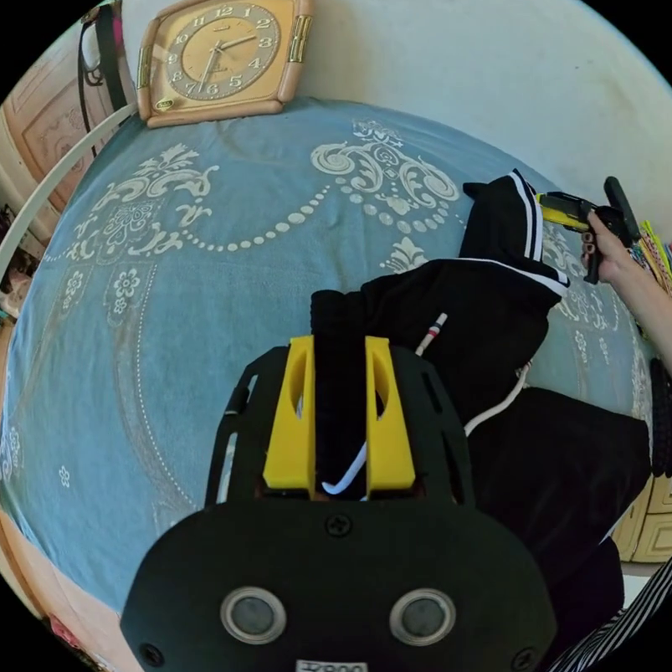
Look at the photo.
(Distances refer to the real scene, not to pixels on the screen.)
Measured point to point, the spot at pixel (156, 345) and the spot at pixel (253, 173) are 25.7 cm apart.
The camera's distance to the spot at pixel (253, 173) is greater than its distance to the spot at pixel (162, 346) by 9.0 cm.
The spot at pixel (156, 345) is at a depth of 18.5 cm.
